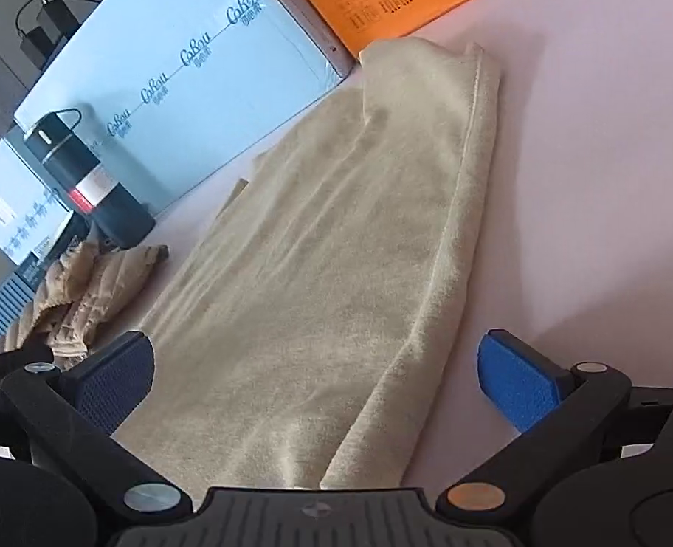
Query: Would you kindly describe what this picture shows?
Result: A gripper with blue pads is positioned over a beige cloth on a pale pinkish surface, with a dark flask, light blue boxes, an orange object and a brown quilted item nearby.
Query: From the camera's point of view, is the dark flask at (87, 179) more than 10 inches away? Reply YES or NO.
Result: YES
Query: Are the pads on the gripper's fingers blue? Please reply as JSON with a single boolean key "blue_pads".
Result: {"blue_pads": true}
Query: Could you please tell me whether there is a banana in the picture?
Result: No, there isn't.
